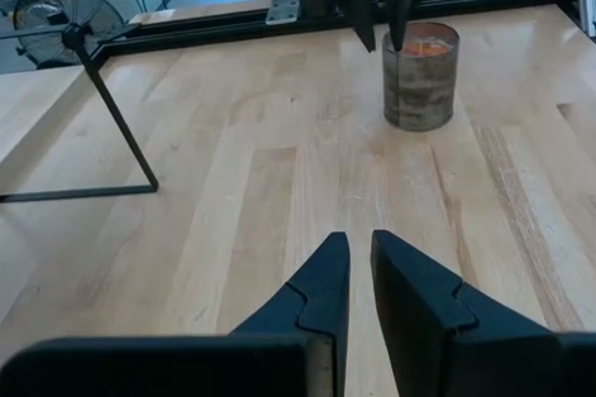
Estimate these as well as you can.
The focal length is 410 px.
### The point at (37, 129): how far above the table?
Its height is 14.0 centimetres.

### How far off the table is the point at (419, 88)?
It's 5.2 centimetres up.

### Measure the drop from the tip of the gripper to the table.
I'd estimate 19.0 centimetres.

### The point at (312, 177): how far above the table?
It's 0.0 centimetres up.

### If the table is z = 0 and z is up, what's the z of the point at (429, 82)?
Its height is 5.9 centimetres.

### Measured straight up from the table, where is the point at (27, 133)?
It's 14.3 centimetres up.

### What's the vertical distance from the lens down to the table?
The camera is at 28.0 centimetres.

